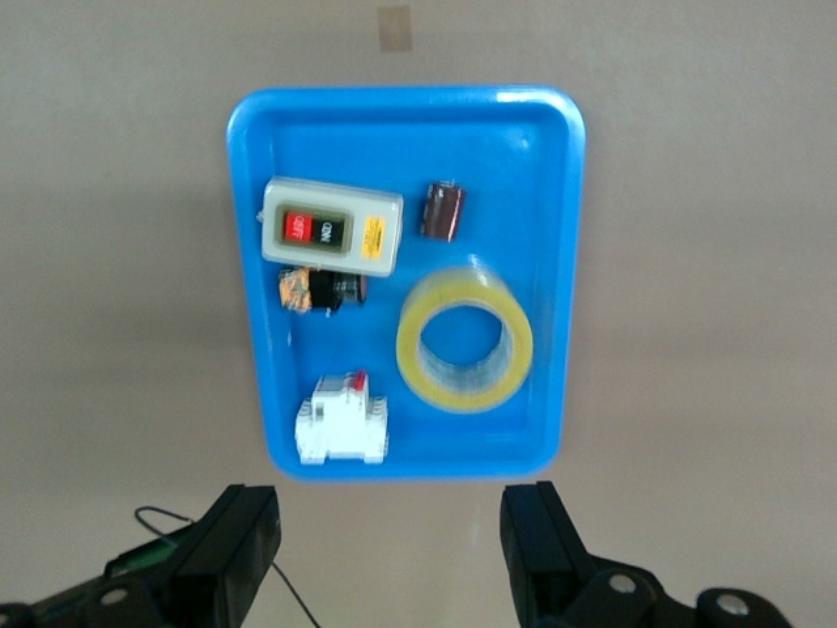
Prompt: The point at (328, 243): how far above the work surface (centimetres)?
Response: 5

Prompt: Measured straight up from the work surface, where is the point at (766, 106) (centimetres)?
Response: 0

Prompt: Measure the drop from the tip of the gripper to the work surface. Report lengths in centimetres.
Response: 29

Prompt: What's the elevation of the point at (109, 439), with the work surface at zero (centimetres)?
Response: 0

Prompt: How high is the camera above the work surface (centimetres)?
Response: 42

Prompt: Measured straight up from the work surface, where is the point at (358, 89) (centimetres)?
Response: 2

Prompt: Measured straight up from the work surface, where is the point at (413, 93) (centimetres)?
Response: 2

